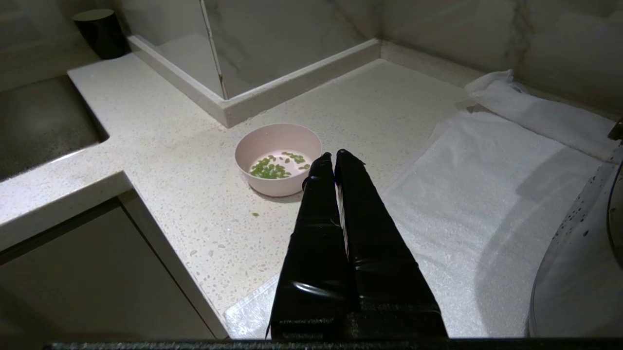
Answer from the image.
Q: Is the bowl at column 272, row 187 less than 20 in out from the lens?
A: yes
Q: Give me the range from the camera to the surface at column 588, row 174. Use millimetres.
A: I'd say 409 mm.
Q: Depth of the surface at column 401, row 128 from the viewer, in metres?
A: I'd estimate 0.530 m.
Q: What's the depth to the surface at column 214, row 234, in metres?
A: Approximately 0.389 m.
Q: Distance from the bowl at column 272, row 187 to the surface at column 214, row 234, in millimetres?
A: I get 92 mm.
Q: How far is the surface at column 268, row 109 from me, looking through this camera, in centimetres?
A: Maybe 59.3 cm.
